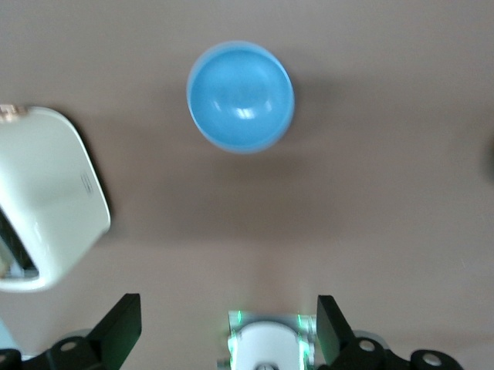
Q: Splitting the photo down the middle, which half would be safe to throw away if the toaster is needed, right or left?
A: Right.
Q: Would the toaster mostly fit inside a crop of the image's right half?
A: No.
